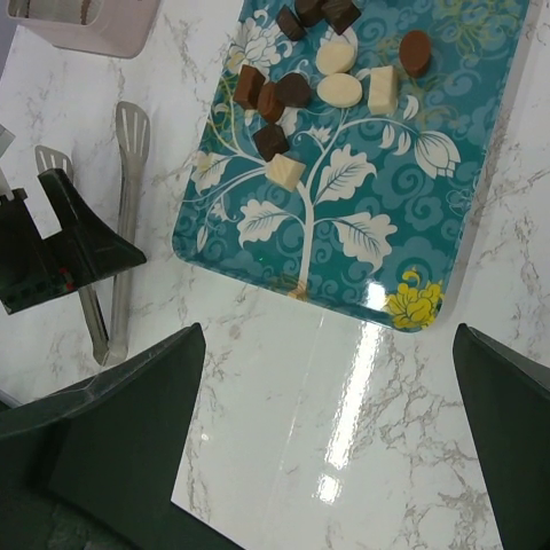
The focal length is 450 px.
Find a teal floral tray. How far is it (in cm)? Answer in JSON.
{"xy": [361, 245], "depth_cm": 36.3}
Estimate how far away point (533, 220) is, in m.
0.316
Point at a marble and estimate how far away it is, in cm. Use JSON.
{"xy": [330, 441], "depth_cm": 35.6}
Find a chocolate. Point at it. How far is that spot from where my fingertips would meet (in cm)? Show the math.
Where the fingertips would meet: pixel (326, 338), depth ≈ 14.9 cm
Chocolate: pixel (415, 52), depth ≈ 34.8 cm
Ahead = object depth - fingertip depth = 34.8 - 14.9 = 19.9 cm
Right of the fingertips ≈ 6.7 cm
Down from the fingertips ≈ -19.6 cm
Distance = √(ahead² + right² + down²) = √(19.9² + 6.7² + (-19.6)²) = 28.7 cm
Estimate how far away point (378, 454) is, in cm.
33.9
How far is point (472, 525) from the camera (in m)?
0.306
